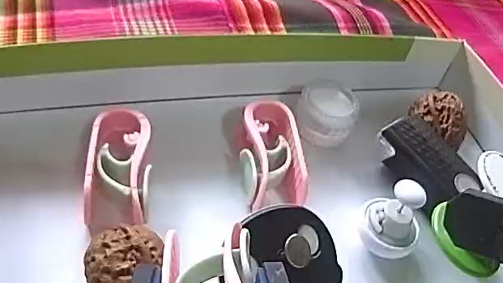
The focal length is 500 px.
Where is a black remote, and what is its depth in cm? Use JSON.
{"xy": [420, 154], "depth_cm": 19.3}
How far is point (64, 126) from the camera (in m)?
0.202
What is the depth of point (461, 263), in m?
0.148
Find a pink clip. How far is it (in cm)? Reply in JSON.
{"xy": [272, 158], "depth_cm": 19.2}
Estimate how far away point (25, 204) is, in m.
0.173
